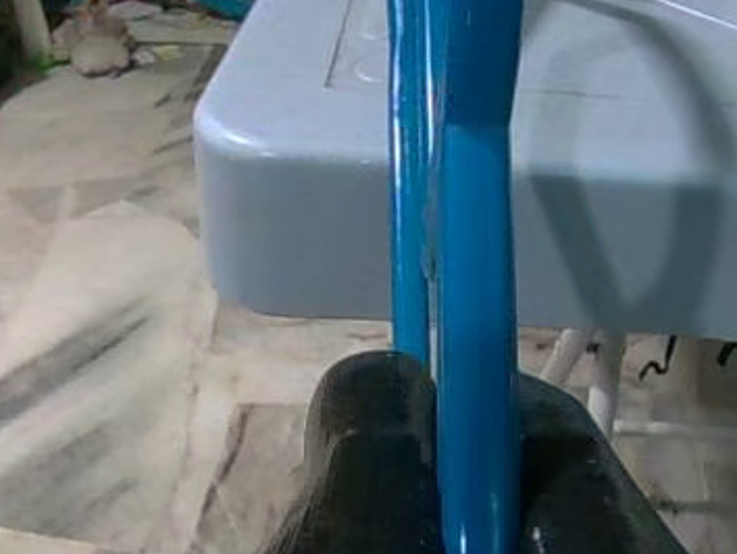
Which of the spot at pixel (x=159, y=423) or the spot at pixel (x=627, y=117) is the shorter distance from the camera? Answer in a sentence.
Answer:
The spot at pixel (x=627, y=117) is closest.
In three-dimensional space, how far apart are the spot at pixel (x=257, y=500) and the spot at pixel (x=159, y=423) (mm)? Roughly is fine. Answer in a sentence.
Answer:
My estimate is 190 mm.
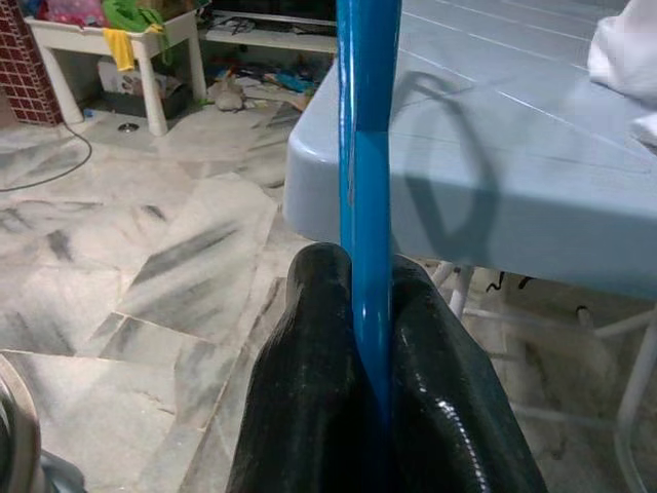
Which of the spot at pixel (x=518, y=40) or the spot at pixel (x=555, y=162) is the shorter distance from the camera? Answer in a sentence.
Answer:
The spot at pixel (x=555, y=162) is closest.
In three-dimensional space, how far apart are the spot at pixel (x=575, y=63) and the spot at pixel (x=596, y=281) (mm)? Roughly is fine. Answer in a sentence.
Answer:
My estimate is 260 mm.
